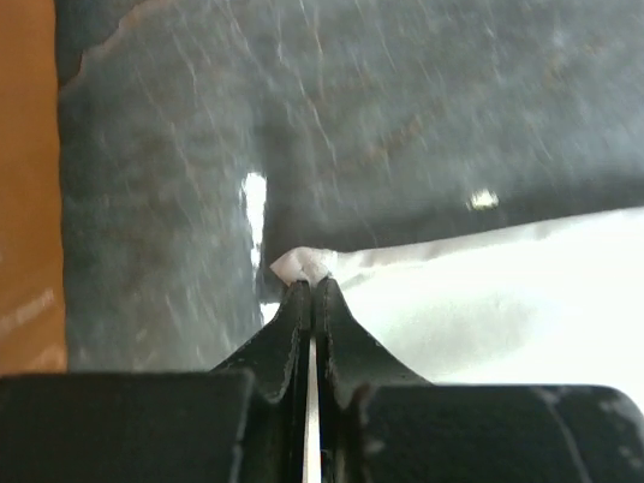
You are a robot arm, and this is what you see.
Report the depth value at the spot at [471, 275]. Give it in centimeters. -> around 15.8 cm
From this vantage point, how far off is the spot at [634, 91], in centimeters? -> around 14.8 cm
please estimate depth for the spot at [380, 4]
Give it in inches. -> around 5.6 in
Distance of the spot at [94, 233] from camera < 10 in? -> yes
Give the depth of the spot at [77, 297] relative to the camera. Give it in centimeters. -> around 17.1 cm
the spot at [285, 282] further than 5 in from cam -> yes
